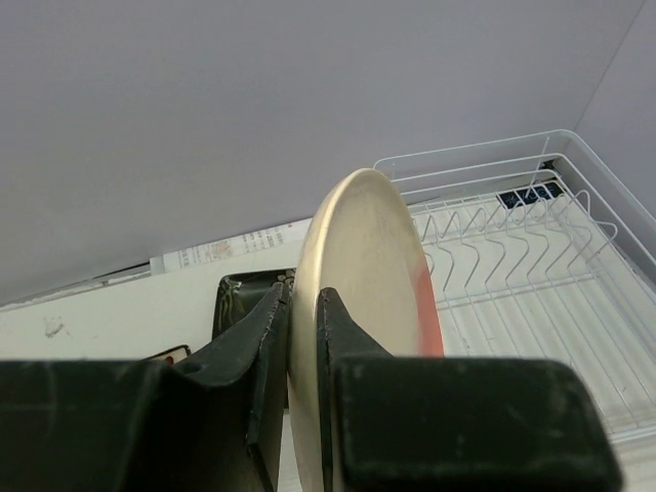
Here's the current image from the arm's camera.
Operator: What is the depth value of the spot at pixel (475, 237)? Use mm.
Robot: Approximately 626 mm.
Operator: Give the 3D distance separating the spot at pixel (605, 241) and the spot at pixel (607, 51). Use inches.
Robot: Approximately 10.7 in.
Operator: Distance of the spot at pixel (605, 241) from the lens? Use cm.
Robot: Approximately 60.5 cm.
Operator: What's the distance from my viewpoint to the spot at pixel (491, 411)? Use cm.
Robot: Approximately 3.1 cm.
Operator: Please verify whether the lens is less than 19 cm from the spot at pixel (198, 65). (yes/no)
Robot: No.
